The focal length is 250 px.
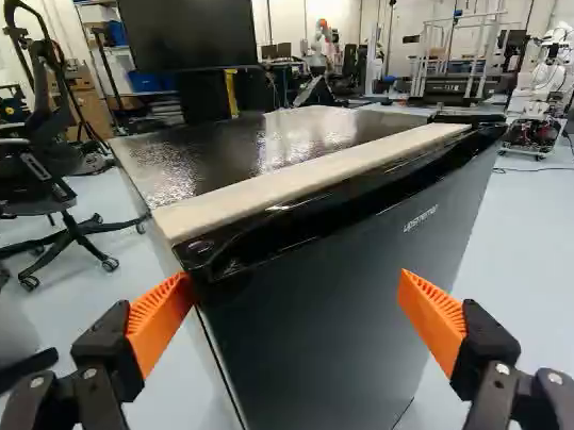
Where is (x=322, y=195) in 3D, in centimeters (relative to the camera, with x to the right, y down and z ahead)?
(2.8, -1.5, 19.7)

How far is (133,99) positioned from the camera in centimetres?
419.6

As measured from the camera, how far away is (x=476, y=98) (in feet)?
16.79

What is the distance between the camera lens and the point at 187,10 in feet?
8.46

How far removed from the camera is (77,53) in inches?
148.36

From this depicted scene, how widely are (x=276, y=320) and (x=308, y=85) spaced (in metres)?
5.54

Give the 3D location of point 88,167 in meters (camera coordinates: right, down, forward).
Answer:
(-2.121, -0.509, 2.850)

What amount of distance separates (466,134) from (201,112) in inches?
151.00

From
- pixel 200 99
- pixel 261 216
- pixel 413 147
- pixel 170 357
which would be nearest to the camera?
pixel 261 216

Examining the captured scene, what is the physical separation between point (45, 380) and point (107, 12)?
4325mm

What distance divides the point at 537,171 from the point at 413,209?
3.03 metres

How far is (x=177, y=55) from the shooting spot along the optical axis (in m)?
2.93

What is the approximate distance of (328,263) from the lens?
7.76 inches

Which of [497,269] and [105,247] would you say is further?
[105,247]

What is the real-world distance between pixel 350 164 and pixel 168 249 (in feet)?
0.56

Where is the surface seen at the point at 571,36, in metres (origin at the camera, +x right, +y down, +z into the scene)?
(2.516, -1.586, 2.016)

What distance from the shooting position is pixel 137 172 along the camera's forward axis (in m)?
0.26

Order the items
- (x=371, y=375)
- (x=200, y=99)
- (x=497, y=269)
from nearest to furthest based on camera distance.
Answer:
(x=371, y=375)
(x=497, y=269)
(x=200, y=99)

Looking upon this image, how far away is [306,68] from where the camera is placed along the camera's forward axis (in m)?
6.26

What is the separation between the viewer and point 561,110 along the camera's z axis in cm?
226.5

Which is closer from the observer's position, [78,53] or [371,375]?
[371,375]

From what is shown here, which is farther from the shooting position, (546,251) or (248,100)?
(248,100)

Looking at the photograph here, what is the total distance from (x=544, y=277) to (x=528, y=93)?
2.21 metres
